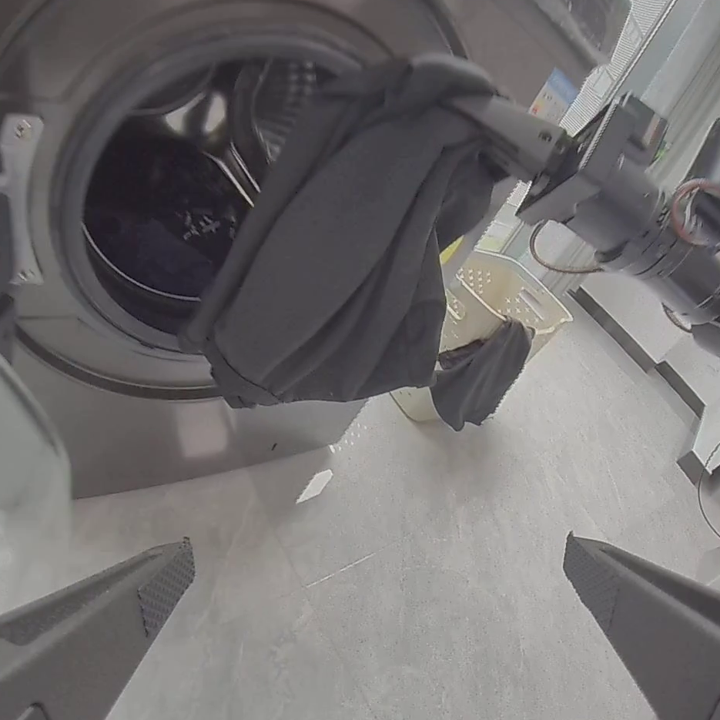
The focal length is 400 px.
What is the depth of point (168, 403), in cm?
43.9
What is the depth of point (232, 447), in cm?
59.1
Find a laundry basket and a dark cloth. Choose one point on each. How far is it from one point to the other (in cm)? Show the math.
Laundry basket: pixel (476, 306), depth: about 77.5 cm
Dark cloth: pixel (476, 376), depth: about 77.9 cm
Difference in the image plane: about 13.8 cm
Depth difference = 77.9 - 77.5 = 0.4 cm
Straight-line distance = sqrt(difference in the image plane^2 + depth difference^2) = sqrt(13.8^2 + 0.4^2) = 13.8 cm
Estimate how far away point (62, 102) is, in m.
0.186
